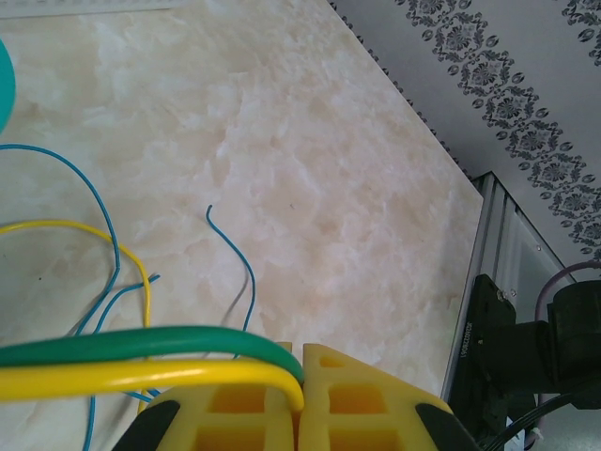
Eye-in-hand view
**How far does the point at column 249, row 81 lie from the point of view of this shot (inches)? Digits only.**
12.5

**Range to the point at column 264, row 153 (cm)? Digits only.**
29.9

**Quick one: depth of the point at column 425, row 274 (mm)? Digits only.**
371

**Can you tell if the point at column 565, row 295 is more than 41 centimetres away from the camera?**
No.

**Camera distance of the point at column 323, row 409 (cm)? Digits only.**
6.3

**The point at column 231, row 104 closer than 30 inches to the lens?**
Yes.

